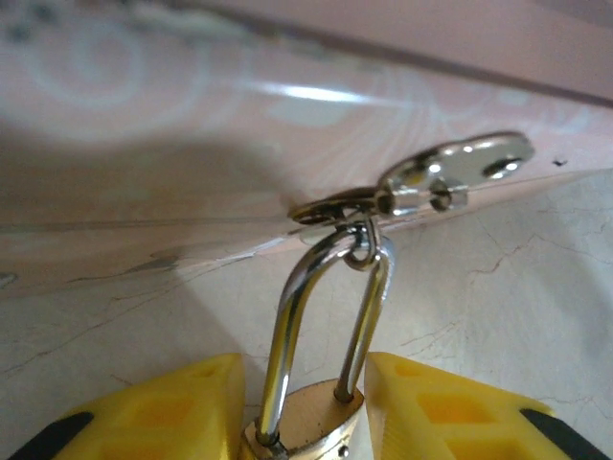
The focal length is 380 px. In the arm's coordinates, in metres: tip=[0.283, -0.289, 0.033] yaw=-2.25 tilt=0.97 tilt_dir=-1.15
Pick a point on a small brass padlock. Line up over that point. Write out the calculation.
Small brass padlock: pixel (306, 422)
Spot straight below the gripper: (274, 373)
Error right in the image ≈ 0.003 m
Error up in the image ≈ -0.012 m
Image right, in the arm's axes = (cos(yaw), sin(yaw)) = (cos(-2.25), sin(-2.25)) = (-0.628, -0.778)
Image up, in the arm's axes = (-sin(yaw), cos(yaw)) = (0.778, -0.628)
Move = error right * image right + error up * image up = 0.003 * (-0.628, -0.778) + (-0.012) * (0.778, -0.628) = (-0.011, 0.005) m
New position = tip + move = (0.283, -0.289) + (-0.011, 0.005) = (0.272, -0.284) m
Distance to move = sqrt((-0.011)^2 + 0.005^2) = 0.012 m
Already lined up (within 0.02 m)? 0.012 < 0.02, so yes
